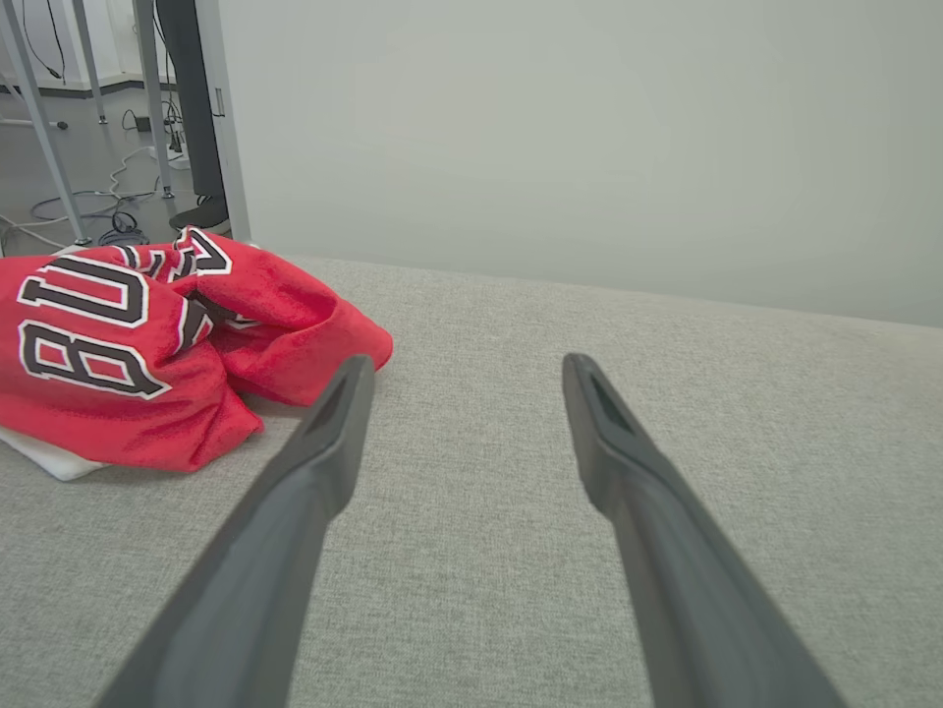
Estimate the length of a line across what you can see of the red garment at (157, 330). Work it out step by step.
True span ≈ 12.0 cm
Edge pixels: (106, 462), (197, 229)
Apparent span = √((197 - 106)² + (462 - 229)²) = 250 px
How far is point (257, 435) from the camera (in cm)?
26.4
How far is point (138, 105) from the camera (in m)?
2.335
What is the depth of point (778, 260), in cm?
64.9
